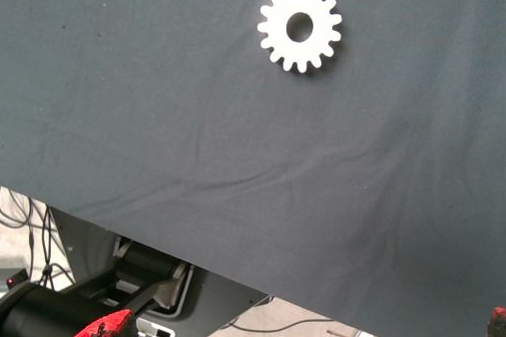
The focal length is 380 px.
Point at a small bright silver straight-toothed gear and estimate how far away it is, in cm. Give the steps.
Position in the image: (294, 1)
Endpoints: (257, 29), (333, 29)
Size in the image = 333 - 257 = 76 px
Physical size: about 4.6 cm
Distance = focal length * physical size / size in the image = 380 * 4.6 / 76 = 23.0 cm
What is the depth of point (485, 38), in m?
0.24
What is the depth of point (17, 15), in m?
0.26
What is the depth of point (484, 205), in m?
0.28
